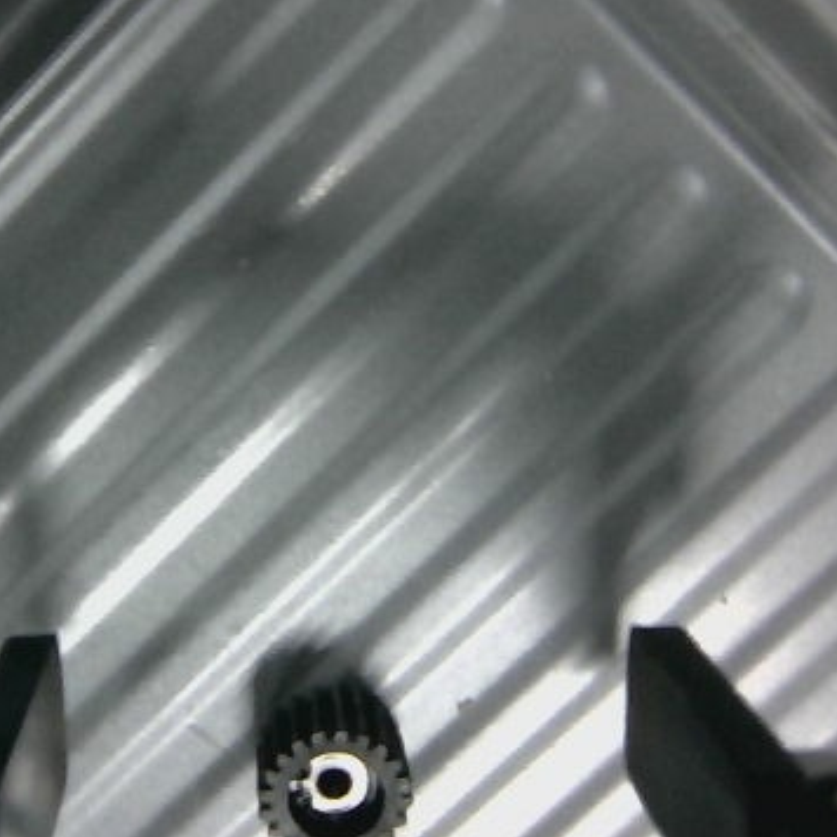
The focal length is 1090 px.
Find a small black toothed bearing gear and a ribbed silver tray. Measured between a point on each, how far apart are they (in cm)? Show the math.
Small black toothed bearing gear: pixel (335, 772), depth ≈ 15.3 cm
Ribbed silver tray: pixel (382, 240), depth ≈ 15.2 cm
Gap in the image plane ≈ 7.5 cm
Depth gap = 15.3 − 15.2 = 0.1 cm
Straight-line distance = √(gap in the image plane² + depth gap²) = √(7.5² + 0.1²) = 7.5 cm
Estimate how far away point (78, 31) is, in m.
0.15
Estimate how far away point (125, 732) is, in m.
0.16
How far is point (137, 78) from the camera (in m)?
0.15
